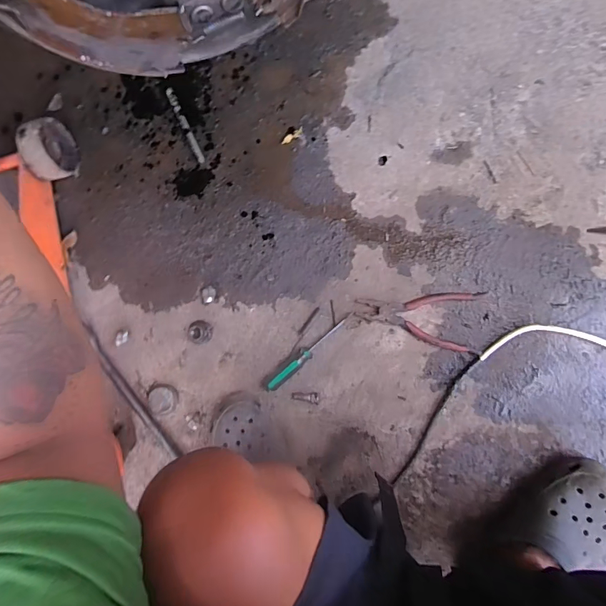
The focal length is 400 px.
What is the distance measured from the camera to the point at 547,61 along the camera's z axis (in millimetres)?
619

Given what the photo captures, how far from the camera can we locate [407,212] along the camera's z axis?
643 mm

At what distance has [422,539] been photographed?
0.623 m

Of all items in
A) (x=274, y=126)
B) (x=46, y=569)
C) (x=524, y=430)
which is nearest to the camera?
(x=46, y=569)

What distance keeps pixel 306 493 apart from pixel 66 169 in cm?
68.9

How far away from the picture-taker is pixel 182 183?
0.707 m

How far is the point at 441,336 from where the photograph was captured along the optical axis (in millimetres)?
624

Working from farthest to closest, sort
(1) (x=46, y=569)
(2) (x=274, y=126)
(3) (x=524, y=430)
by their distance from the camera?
(2) (x=274, y=126), (3) (x=524, y=430), (1) (x=46, y=569)

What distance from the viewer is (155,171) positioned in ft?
2.352

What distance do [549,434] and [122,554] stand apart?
606mm

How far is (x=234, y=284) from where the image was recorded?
683 mm

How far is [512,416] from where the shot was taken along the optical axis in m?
0.609

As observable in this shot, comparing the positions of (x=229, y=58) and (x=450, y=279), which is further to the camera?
(x=229, y=58)

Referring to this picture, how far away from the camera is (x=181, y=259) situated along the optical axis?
2.286 feet

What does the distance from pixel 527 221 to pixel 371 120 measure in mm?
292

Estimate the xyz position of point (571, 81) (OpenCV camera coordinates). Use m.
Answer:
(0.407, -0.336, 0.614)

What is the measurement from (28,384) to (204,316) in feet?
1.573

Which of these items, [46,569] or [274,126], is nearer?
[46,569]

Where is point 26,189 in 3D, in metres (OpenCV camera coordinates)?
(-0.452, -0.187, 0.663)

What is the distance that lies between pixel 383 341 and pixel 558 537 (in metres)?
0.342

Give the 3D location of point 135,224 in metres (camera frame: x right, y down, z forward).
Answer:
(-0.296, -0.139, 0.714)

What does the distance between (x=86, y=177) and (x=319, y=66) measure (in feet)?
1.500
